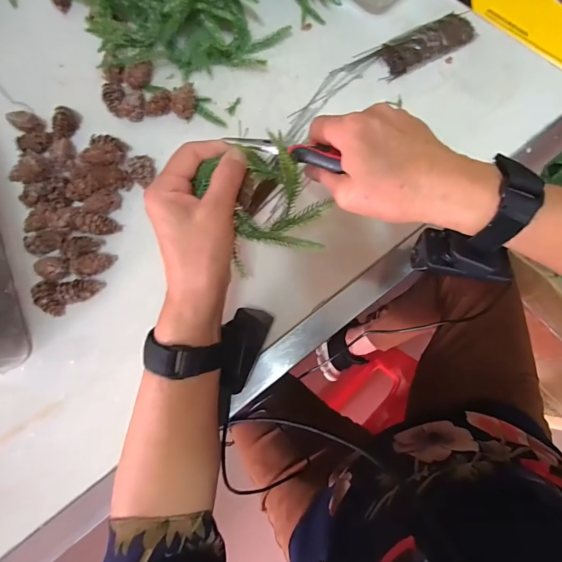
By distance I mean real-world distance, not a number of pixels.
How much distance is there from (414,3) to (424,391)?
21.05 inches

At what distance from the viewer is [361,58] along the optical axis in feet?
1.258

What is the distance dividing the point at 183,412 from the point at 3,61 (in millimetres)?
442

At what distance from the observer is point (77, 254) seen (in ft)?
1.184

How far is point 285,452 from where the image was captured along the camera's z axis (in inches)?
20.30

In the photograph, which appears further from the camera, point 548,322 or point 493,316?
point 548,322

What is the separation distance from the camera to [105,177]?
1.183 ft

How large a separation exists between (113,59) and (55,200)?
0.552ft

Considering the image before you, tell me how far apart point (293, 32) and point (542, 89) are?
29.2cm

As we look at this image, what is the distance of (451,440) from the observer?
39.0 centimetres

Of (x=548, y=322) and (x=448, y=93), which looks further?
(x=548, y=322)

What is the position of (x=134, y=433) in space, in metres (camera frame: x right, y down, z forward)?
(-0.107, 0.113, 0.286)

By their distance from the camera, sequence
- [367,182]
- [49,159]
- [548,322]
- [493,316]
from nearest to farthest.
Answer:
1. [367,182]
2. [49,159]
3. [493,316]
4. [548,322]

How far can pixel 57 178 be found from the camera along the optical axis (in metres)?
0.375

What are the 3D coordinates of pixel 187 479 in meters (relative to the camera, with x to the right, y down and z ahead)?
(-0.068, 0.149, 0.287)

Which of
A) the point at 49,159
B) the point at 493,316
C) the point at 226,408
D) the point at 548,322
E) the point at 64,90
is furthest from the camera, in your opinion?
the point at 548,322

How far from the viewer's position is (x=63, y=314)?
1.197ft

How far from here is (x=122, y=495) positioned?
0.287m

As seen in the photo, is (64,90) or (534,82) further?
(64,90)

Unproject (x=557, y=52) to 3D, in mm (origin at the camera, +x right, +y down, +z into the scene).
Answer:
(321, -264, 362)

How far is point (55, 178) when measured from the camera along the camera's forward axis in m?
0.374

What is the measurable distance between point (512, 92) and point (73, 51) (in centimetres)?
50.8

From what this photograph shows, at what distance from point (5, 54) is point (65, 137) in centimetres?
13.6
